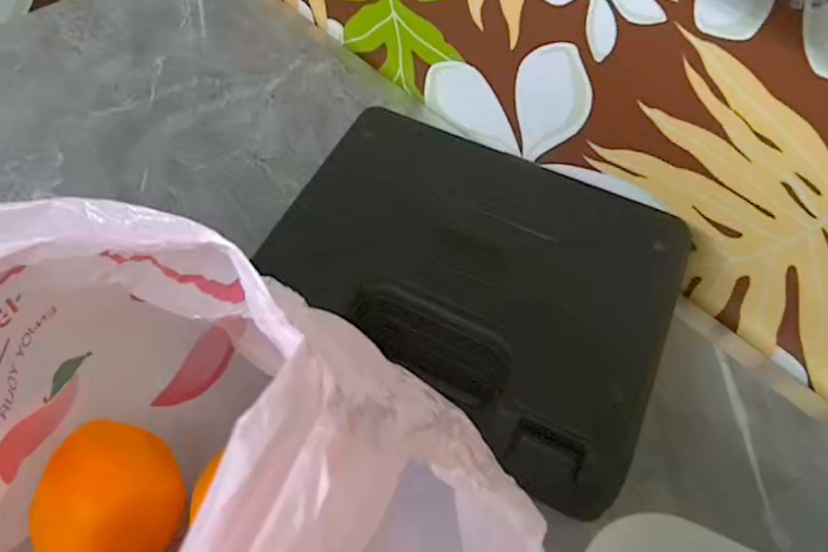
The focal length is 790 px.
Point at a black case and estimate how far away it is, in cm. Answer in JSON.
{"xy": [499, 271], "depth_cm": 46.3}
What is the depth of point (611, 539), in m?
0.320
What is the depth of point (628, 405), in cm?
40.6
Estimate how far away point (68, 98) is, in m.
0.674
